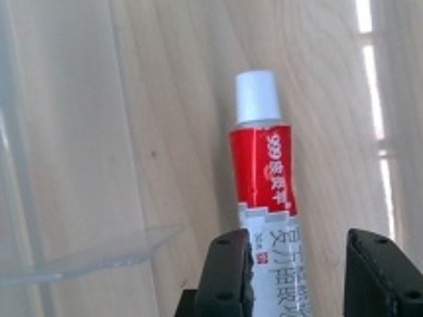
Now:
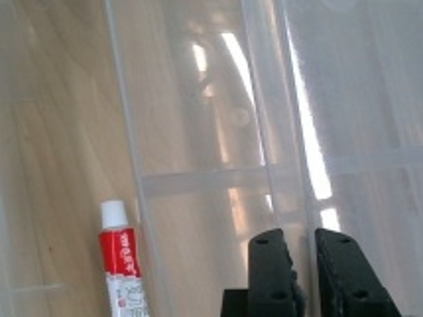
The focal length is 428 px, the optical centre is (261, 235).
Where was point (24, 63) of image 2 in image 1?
out of view
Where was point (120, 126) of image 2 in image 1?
out of view
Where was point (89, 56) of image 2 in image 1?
out of view
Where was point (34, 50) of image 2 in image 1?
out of view
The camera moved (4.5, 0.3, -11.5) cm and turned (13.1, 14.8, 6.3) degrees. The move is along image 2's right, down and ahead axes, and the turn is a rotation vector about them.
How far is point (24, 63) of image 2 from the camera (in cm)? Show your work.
In image 1: out of view, so can't triangulate
Depth by eye ≈ 26.3 cm
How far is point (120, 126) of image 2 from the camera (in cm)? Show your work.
In image 1: out of view, so can't triangulate
Depth by eye ≈ 27.7 cm
